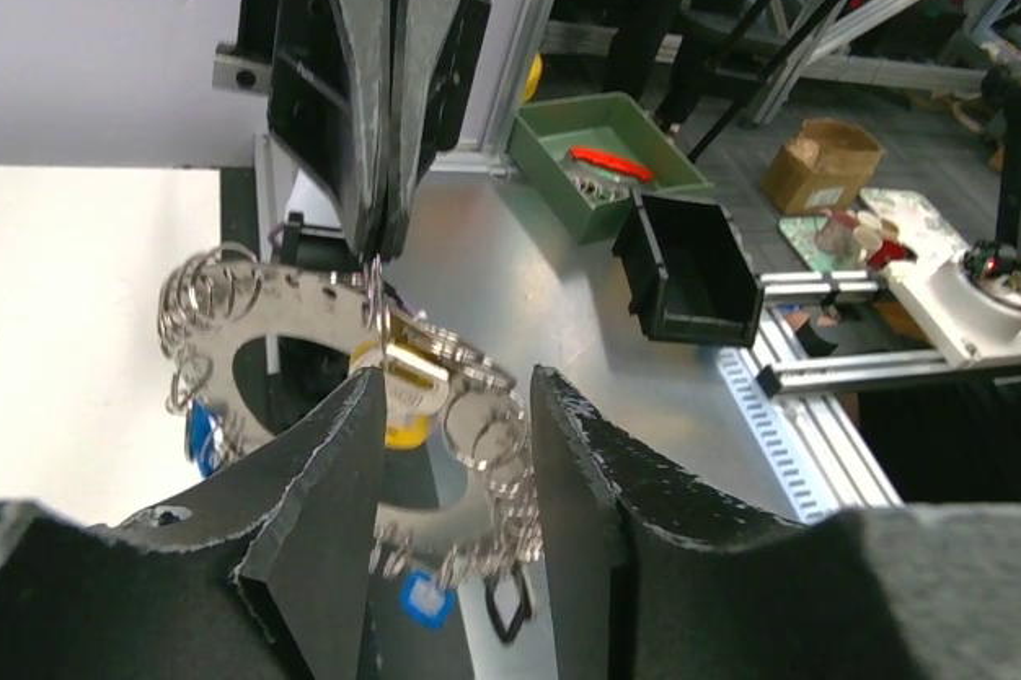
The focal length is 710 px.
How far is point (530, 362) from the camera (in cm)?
70.2
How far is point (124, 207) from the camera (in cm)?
71.6
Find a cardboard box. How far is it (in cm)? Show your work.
Pixel: (827, 158)
Edges: (788, 213), (854, 125)
Size in pixels = √((854 − 788)² + (213 − 125)²) = 110 px
Physical size ≈ 38.7 cm
Depth = focal length × physical size ÷ size in pixels = 710 × 38.7 ÷ 110 = 249.8 cm
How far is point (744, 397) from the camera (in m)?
0.738
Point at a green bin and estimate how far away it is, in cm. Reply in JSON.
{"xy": [601, 121], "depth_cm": 98.9}
